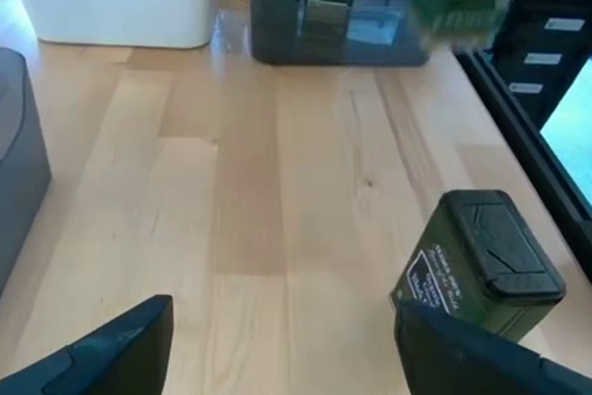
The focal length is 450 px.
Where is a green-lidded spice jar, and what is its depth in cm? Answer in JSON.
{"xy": [480, 272], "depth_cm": 17.4}
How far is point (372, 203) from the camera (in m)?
0.31
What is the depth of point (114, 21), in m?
0.43
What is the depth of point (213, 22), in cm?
44.8
